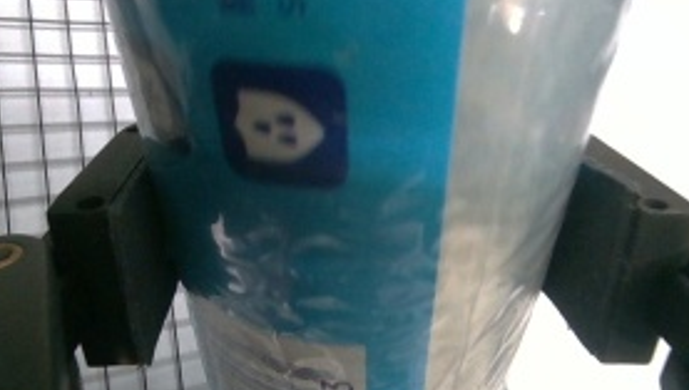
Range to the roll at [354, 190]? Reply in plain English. The depth of the roll at [354, 190] is 6.5 centimeters.
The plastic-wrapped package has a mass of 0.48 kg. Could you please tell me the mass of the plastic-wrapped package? 0.48 kg
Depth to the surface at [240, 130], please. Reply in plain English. By my estimate, the surface at [240, 130] is 6.3 centimeters from the camera.
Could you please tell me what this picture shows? It shows a close-up of a blue and clear plastic-wrapped package between two dark gripper jaws.
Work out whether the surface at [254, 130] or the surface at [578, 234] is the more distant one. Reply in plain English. Of the surface at [254, 130] and the surface at [578, 234], the one with the larger depth is the surface at [578, 234].
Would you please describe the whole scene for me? A shiny plastic-wrapped package with a blue printed section and a dark blue square icon fills the middle of the view. Dark gripper jaws are on either side of it. Behind it there is a wire grid on the left and a bright white area on the right.
